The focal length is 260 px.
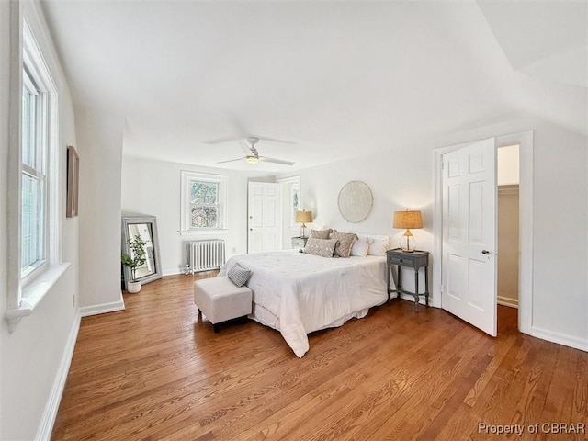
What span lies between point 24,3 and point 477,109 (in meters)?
3.39

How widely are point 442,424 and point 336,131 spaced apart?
117 inches

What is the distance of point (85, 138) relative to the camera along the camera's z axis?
120 inches

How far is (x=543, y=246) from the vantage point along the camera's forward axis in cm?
264

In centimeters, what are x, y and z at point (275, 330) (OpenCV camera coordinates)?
(-20, 119, 280)

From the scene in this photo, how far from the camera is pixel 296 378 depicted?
78.5 inches

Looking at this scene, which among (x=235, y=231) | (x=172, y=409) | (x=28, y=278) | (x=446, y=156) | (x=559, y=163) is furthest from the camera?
(x=235, y=231)

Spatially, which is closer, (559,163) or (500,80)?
(500,80)

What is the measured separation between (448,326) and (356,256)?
4.69 feet

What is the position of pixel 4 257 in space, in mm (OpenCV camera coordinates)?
(-1073, 138, 955)

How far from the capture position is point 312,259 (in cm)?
366

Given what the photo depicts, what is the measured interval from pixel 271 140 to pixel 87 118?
2196 mm

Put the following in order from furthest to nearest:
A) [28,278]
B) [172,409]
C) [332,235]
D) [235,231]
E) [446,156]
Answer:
[235,231]
[332,235]
[446,156]
[172,409]
[28,278]

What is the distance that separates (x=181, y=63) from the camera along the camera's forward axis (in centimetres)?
187

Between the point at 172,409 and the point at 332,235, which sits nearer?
the point at 172,409

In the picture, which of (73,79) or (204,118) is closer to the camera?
(73,79)

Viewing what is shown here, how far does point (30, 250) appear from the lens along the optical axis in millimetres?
1627

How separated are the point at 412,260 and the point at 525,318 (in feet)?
4.01

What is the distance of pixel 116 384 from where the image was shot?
1900mm

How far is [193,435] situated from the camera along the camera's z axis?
1472mm

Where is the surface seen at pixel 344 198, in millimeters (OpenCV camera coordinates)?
(943, -399, 4773)

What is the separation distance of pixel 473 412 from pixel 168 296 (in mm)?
3815

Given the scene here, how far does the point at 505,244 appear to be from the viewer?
367cm
